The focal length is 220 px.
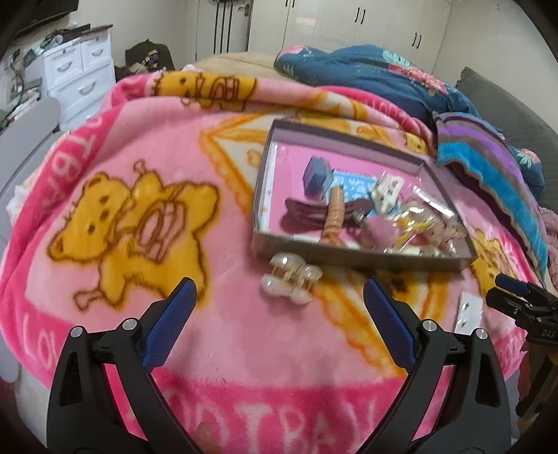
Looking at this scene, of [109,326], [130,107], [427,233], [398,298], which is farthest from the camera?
[130,107]

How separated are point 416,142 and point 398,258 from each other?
0.441 meters

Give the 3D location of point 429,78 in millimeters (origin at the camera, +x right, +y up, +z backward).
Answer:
(489, 469, -444)

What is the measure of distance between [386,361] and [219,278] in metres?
0.171

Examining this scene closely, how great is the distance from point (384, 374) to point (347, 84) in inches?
27.04

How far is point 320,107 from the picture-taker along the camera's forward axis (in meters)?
0.421

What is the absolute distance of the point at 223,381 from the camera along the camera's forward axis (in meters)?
0.115

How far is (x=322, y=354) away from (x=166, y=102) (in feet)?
1.411

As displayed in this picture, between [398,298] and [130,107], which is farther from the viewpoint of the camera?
[130,107]

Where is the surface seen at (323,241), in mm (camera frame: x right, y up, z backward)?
(45, -18, -209)

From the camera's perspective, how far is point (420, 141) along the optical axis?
46.0 centimetres

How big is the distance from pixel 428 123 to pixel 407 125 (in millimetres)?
119

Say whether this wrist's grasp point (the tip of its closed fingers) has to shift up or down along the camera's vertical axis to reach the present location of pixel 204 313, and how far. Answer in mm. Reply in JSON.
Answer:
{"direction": "down", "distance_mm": 36}

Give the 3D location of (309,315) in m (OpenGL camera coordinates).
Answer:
(0.026, -0.079, -0.171)

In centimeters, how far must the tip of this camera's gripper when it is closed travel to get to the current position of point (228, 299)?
6.3

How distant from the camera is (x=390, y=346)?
0.072 m

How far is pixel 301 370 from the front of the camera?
0.452ft

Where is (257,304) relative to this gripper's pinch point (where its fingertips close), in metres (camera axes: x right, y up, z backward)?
(-0.018, -0.034, -0.040)

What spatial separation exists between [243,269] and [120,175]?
22.2cm

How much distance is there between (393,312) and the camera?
7.7cm

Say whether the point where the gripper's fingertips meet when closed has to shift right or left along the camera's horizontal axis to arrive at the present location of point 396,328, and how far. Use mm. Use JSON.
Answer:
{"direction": "right", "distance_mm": 48}

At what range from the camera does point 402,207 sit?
0.253 metres

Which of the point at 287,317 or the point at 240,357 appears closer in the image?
the point at 240,357

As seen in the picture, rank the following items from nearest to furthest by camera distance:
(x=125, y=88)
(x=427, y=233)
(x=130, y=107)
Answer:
(x=427, y=233), (x=130, y=107), (x=125, y=88)

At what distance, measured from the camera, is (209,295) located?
0.165m

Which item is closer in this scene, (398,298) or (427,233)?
(398,298)

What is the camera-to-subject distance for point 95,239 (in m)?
0.168
